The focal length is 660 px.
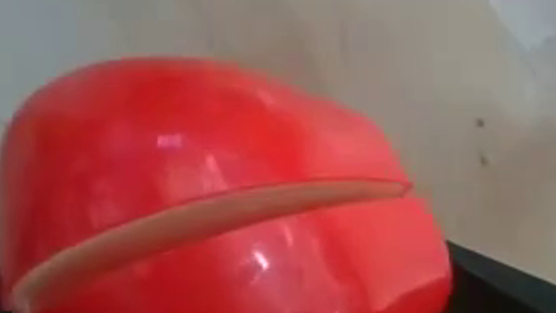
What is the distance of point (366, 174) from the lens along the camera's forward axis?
0.264ft

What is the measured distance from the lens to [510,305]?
93 millimetres

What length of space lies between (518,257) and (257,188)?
0.227 ft

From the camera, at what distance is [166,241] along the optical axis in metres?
0.067

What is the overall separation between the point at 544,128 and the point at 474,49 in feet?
0.060

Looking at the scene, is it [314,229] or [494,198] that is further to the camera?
[494,198]

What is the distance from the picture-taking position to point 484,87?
0.121 meters

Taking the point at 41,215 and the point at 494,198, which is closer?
the point at 41,215

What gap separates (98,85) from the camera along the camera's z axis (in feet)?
0.253

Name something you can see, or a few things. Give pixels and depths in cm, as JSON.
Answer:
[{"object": "shiny red fruit", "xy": [215, 307], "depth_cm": 6.6}]

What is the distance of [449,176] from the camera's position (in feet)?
0.396

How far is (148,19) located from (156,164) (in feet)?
0.169

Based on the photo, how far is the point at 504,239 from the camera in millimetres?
122

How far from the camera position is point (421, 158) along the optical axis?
12.0 centimetres

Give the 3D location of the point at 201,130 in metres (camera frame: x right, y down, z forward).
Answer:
(-0.009, -0.003, 0.072)

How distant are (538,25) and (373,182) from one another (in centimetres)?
5.9

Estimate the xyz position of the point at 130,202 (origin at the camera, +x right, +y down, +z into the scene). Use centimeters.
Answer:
(-1.5, 0.5, 6.7)
